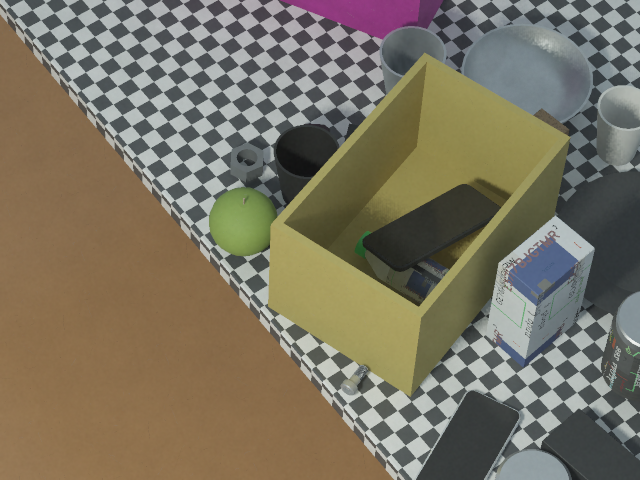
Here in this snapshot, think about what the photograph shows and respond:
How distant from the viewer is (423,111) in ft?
9.259

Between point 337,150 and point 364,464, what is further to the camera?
point 364,464

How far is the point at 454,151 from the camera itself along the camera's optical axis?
2841mm

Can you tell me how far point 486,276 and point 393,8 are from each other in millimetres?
404

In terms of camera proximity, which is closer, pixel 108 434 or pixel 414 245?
pixel 414 245

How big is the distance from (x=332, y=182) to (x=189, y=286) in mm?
882

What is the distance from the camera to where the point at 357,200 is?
279.8 cm

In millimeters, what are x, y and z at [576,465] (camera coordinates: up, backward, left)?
(-248, -2622, -282)

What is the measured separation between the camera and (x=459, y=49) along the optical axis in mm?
2974

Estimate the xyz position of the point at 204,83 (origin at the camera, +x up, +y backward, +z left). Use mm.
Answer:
(192, -2930, 142)

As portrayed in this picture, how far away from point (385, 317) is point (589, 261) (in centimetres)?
24.0

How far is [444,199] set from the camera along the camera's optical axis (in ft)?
9.141

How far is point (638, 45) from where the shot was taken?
2.988 metres

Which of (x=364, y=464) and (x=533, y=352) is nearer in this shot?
(x=533, y=352)

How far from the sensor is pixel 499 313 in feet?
8.812

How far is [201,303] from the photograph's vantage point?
3.517 meters

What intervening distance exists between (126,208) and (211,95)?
715 mm
